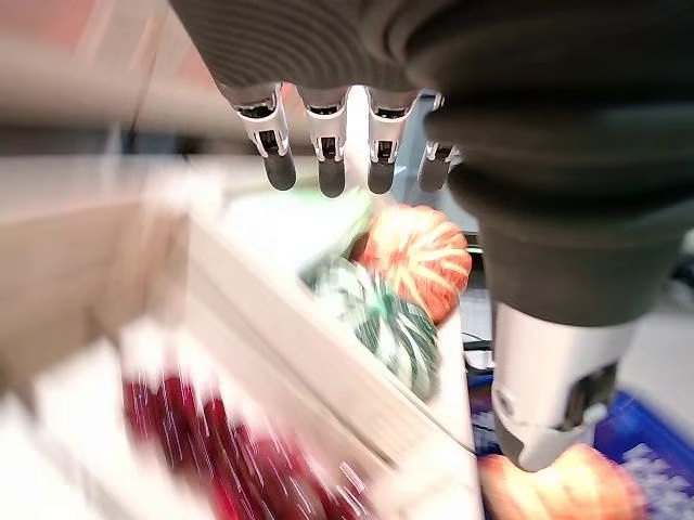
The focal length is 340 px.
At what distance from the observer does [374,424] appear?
32.6 cm

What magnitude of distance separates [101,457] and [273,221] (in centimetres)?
26.8

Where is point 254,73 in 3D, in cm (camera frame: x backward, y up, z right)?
(-7.4, 4.5, -2.1)

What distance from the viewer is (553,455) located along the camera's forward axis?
3.14 inches

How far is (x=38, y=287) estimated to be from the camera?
0.881 ft

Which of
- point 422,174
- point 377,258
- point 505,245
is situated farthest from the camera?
point 377,258

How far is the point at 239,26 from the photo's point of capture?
0.201ft

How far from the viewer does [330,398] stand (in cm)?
33.6

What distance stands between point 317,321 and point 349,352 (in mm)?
42

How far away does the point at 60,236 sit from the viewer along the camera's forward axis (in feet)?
0.845

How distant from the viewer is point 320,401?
1.118 ft

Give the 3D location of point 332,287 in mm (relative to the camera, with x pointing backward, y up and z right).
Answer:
(-399, -11, -24)

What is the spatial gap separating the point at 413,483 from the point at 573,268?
29.9 centimetres

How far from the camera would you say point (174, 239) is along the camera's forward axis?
0.339 m

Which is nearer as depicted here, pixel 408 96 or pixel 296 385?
pixel 408 96

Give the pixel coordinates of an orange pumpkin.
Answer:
[419,249]

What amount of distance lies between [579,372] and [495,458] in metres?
0.521

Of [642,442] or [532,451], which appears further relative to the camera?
[642,442]
